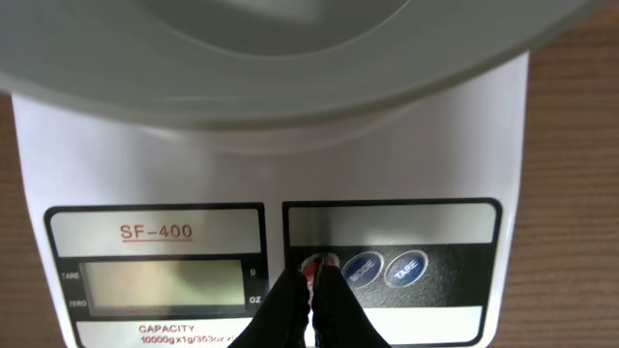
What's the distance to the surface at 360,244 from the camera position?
Approximately 10.0 cm.
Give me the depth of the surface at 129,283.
Approximately 10.2 cm.
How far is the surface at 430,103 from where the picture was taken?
Approximately 9.1 cm.
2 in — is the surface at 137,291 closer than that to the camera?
No.
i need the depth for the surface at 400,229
Approximately 9.9 cm.
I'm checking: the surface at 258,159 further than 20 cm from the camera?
No.
